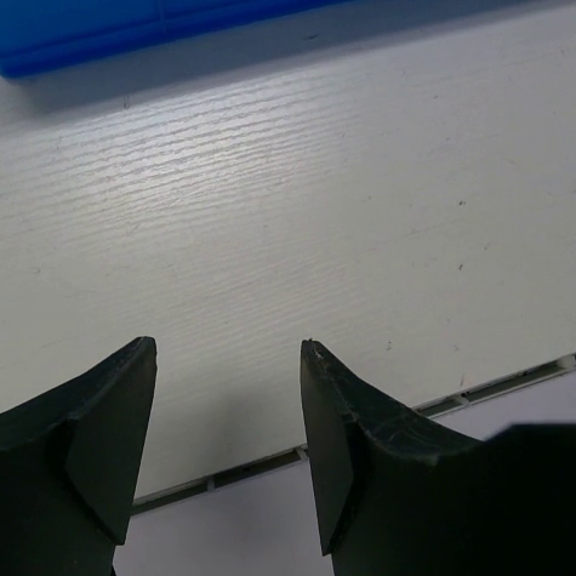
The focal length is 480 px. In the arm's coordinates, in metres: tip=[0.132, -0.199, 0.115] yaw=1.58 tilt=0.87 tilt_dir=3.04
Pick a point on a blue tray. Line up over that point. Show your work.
Blue tray: at (29, 36)
Spot straight below the gripper: (210, 323)
Offset right in the picture ≈ -0.083 m
Offset up in the picture ≈ 0.133 m
Picture right, in the arm's axes = (cos(yaw), sin(yaw)) = (cos(1.58), sin(1.58)) = (-0.009, 1.000)
Picture up, in the arm's axes = (-sin(yaw), cos(yaw)) = (-1.000, -0.009)
Move = offset right × picture right + offset up × picture up = -0.083 × (-0.009, 1.000) + 0.133 × (-1.000, -0.009) = (-0.132, -0.084) m
Goal = tip + move = (0.132, -0.199) + (-0.132, -0.084) = (0.000, -0.283) m
Distance to move = √((-0.132)² + (-0.084)²) = 0.156 m
Already lined up (within 0.02 m)? 0.156 ≥ 0.02, so no
